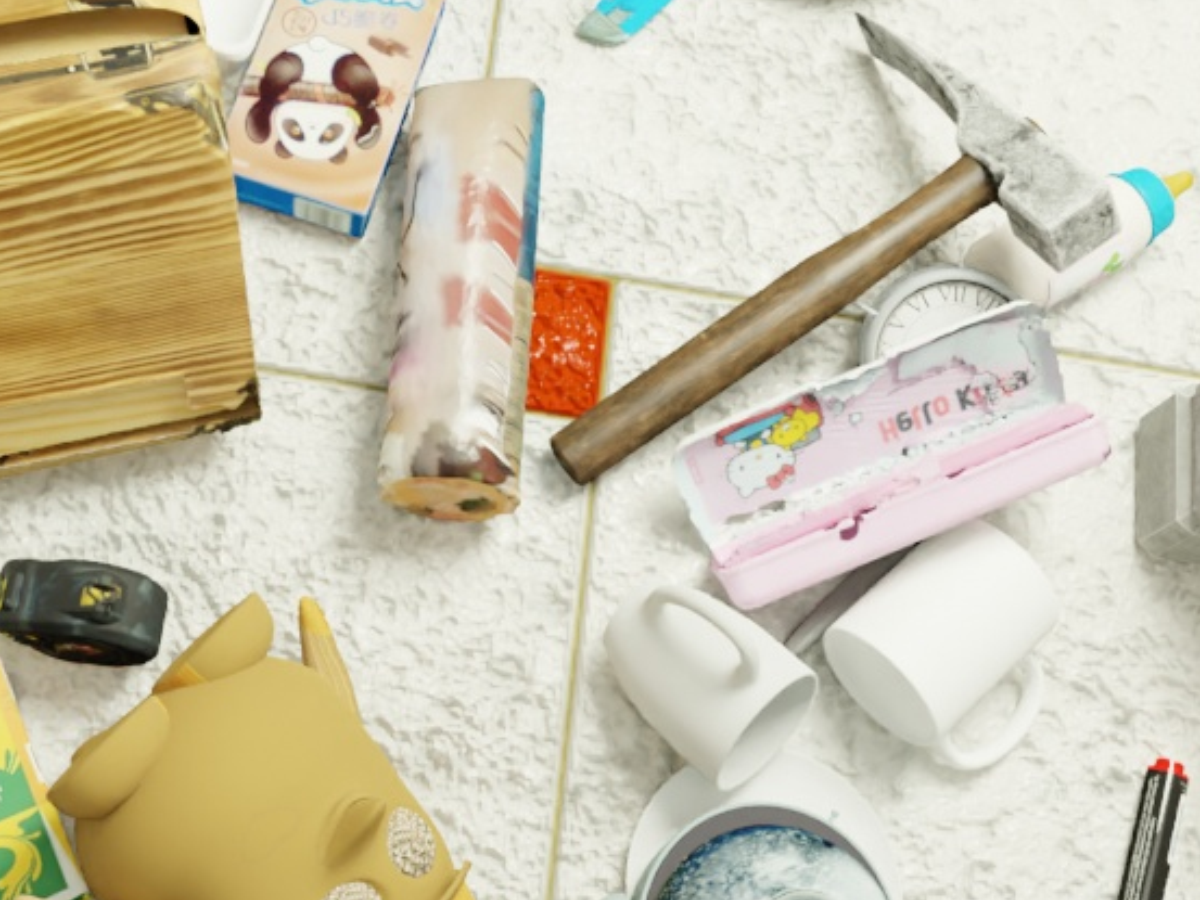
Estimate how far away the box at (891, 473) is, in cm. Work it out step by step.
Edges: (694, 528), (1060, 376)
True span across the line of sight ≈ 19.7 cm
Apparent span = √((1060 − 694)² + (528 − 376)²) = 396 px
Focal length ≈ 1990 px
Distance from the camera = focal length × true span / apparent span = 1990 × 19.7 / 396 = 99.0 cm
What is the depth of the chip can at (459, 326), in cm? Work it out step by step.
Edges: (481, 78), (445, 519)
True span across the line of sight ≈ 22.7 cm
Apparent span = √((481 − 445)² + (519 − 78)²) = 442 px
Distance from the camera = focal length × true span / apparent span = 1990 × 22.7 / 442 = 102.2 cm
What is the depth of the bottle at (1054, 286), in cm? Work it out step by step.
Edges: (968, 268), (1190, 172)
True span across the line of sight ≈ 13.2 cm
Apparent span = √((1190 − 968)² + (268 − 172)²) = 242 px
Distance from the camera = focal length × true span / apparent span = 1990 × 13.2 / 242 = 108.5 cm
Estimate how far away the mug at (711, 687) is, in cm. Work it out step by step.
Edges: (625, 607), (782, 749)
True span across the line of sight ≈ 10.1 cm
Apparent span = √((782 − 625)² + (749 − 607)²) = 212 px
Distance from the camera = focal length × true span / apparent span = 1990 × 10.1 / 212 = 94.8 cm
